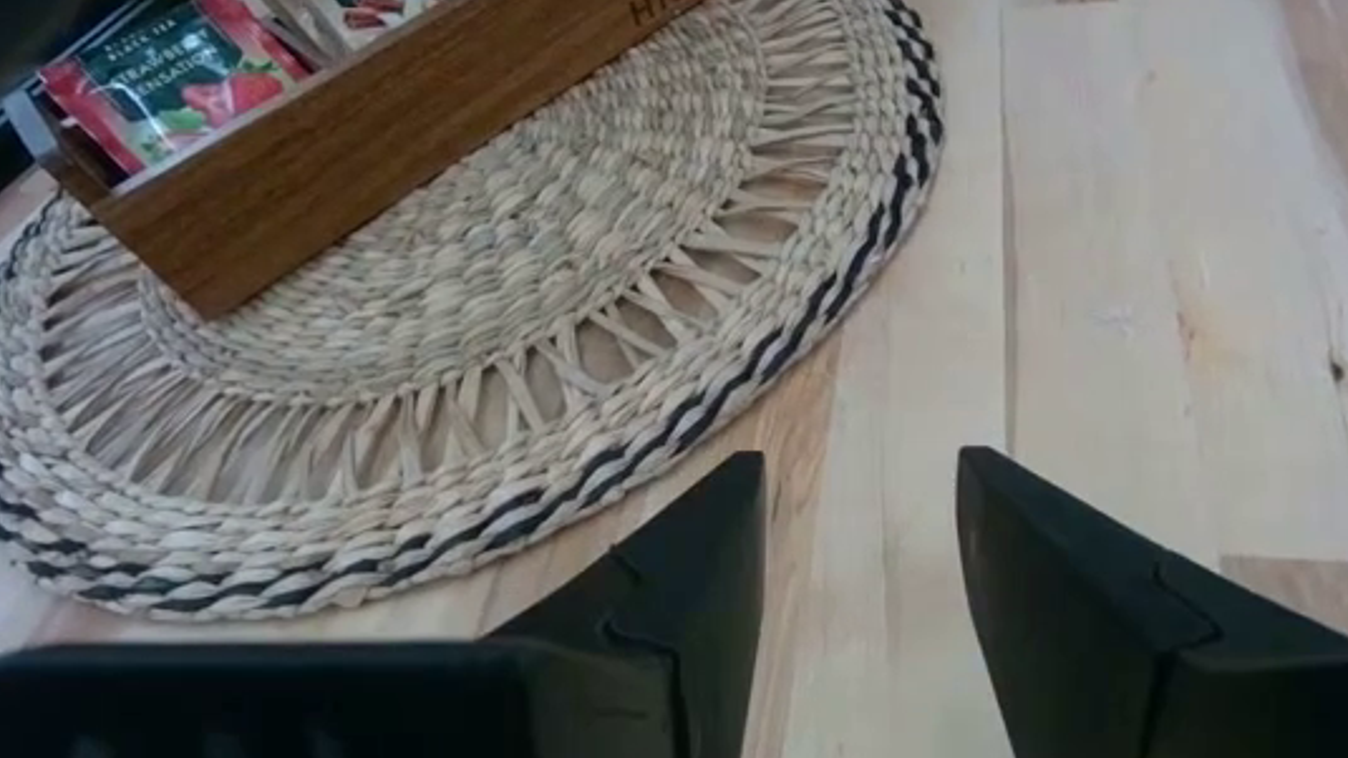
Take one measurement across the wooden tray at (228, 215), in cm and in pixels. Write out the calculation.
Physical span ≈ 20.4 cm
Opposite edges: (93, 214), (664, 24)
Apparent span = sqrt((664 - 93)^2 + (214 - 24)^2) = 602 px
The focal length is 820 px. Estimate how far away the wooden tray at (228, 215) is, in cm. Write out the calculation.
Depth = focal length * physical span / apparent span = 820 * 20.4 / 602 = 27.8 cm
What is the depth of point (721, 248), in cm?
25.0
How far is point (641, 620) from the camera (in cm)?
6.3
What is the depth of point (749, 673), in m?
0.092
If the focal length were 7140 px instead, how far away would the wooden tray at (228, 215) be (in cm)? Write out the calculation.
Depth = focal length * physical span / apparent span = 7140 * 20.4 / 602 = 242.0 cm
